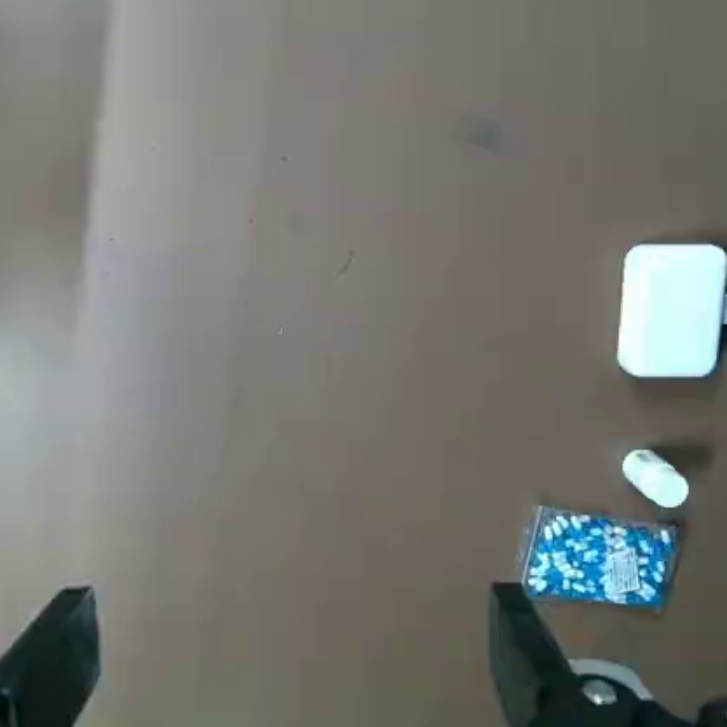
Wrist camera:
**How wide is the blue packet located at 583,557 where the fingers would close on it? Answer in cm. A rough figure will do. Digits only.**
8

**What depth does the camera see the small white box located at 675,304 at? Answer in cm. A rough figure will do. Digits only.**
54

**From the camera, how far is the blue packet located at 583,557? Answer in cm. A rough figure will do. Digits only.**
61

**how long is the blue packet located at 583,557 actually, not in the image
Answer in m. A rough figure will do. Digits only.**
0.14

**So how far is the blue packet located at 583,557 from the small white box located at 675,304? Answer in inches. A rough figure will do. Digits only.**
9

